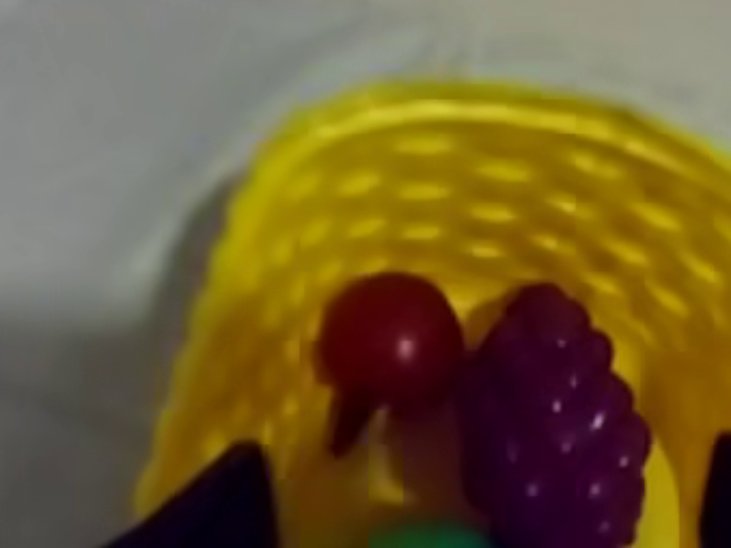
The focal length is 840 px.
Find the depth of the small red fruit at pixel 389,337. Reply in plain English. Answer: The image puts the small red fruit at pixel 389,337 at a depth of 28.8 centimeters.
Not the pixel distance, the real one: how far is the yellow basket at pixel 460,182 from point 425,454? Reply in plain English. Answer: Point 425,454 lies at a distance from the yellow basket at pixel 460,182 of about 9.9 centimeters.
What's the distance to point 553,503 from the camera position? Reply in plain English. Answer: Point 553,503 has a depth from the camera of 24.0 centimeters.
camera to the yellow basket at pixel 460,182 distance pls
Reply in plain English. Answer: The yellow basket at pixel 460,182 appears at a camera distance of 28.5 centimeters.
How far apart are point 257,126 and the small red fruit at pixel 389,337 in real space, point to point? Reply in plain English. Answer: Measured point to point, point 257,126 and the small red fruit at pixel 389,337 are 14.5 centimeters apart.
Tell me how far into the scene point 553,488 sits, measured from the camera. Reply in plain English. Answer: From the viewpoint of this photo, point 553,488 is 24.1 centimeters away.
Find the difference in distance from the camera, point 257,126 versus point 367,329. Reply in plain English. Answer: Measured from the camera, point 257,126 sits behind point 367,329 by 9.5 centimeters.
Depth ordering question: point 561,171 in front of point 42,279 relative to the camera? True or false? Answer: true
